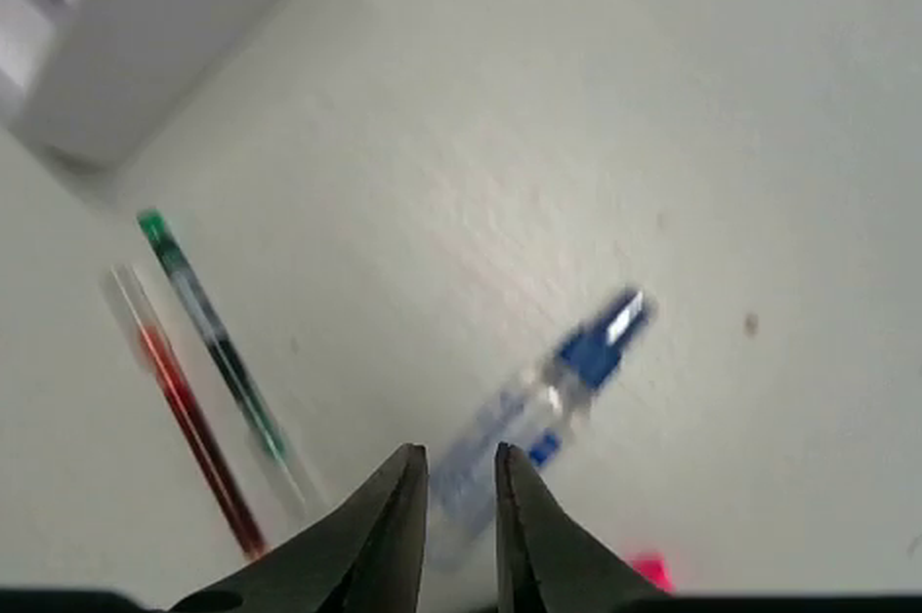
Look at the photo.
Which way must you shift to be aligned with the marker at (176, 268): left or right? Left
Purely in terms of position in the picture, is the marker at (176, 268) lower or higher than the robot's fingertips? Higher
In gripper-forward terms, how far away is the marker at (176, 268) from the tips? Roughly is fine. ~6in
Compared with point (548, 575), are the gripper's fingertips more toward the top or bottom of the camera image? Top
